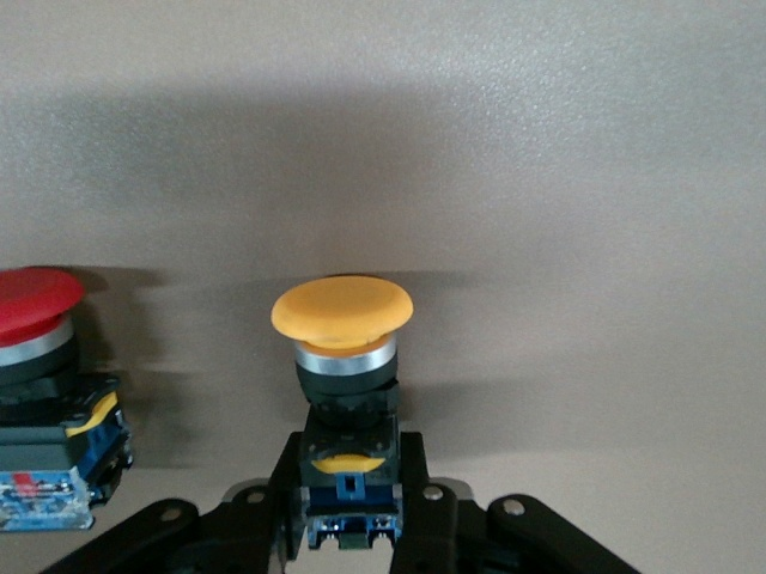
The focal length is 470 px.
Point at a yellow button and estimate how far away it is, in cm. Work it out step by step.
Position in the image: (344, 311)
Edges: (272, 312), (412, 312)
Size in the image = 412 - 272 = 140 px
True size: about 3.9 cm
Depth = focal length * true size / size in the image = 470 * 3.9 / 140 = 13.1 cm
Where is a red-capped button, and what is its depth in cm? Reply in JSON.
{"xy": [36, 293], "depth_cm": 13.0}
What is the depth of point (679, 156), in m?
0.134
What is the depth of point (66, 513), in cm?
14.6
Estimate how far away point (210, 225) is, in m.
0.142
